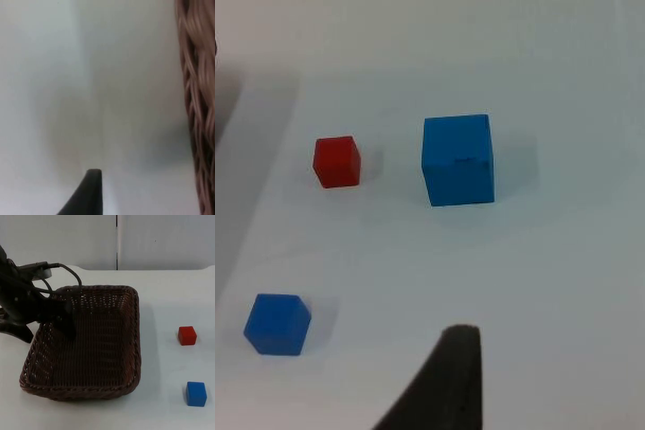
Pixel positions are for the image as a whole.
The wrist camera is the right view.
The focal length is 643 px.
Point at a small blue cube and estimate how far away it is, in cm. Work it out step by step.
Position in the image: (275, 322)
Endpoints: (246, 323), (309, 326)
Apparent size = √((309 − 246)² + (326 − 323)²) = 63 px
Real size ≈ 4.0 cm
Depth = focal length × real size / apparent size = 643 × 4.0 / 63 = 40.8 cm
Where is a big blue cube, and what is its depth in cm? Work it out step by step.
Position in the image: (458, 160)
Endpoints: (454, 116), (460, 204)
Apparent size = √((460 − 454)² + (204 − 116)²) = 88 px
Real size ≈ 6.7 cm
Depth = focal length × real size / apparent size = 643 × 6.7 / 88 = 49.0 cm
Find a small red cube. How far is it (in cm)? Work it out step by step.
Position in the image: (337, 161)
Endpoints: (336, 137), (336, 187)
Apparent size = 187 − 137 = 50 px
Real size ≈ 4.1 cm
Depth = focal length × real size / apparent size = 643 × 4.1 / 50 = 52.7 cm
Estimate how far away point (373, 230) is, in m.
0.490
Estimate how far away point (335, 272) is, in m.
0.468
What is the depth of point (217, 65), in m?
0.632
